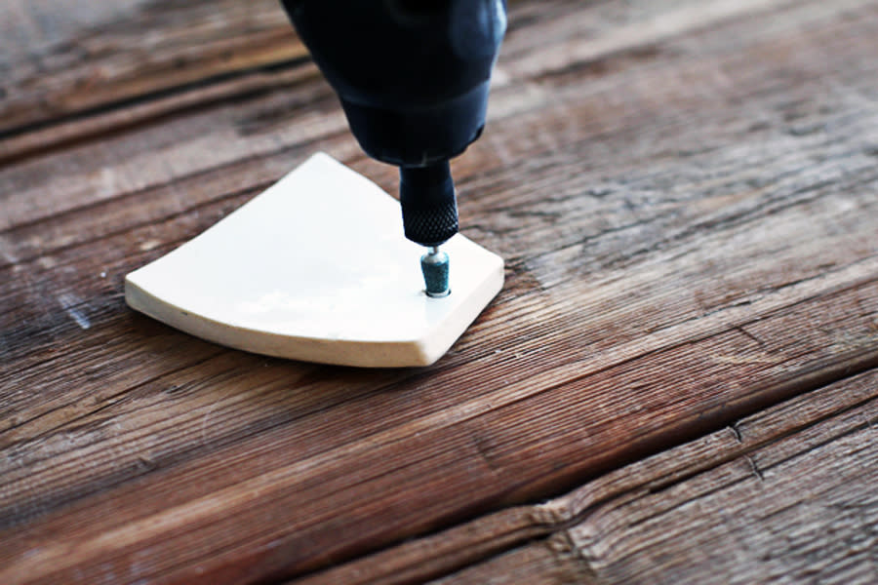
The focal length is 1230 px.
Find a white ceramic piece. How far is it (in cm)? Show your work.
Position in the image: (318, 276)
Opposite edges: (131, 273), (502, 282)
Size in pixels = √((502 − 131)² + (282 − 273)²) = 371 px
True size ≈ 6.9 cm
Distance from the camera = focal length × true size / size in pixels = 1230 × 6.9 / 371 = 22.9 cm
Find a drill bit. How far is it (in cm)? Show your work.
Position in the image: (429, 218)
Opposite edges: (424, 166), (438, 297)
Size in pixels = √((438 − 424)² + (297 − 166)²) = 132 px
True size ≈ 2.2 cm
Distance from the camera = focal length × true size / size in pixels = 1230 × 2.2 / 132 = 20.5 cm
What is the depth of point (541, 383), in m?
0.218
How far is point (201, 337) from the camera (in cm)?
22.8
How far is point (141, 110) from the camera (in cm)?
29.6
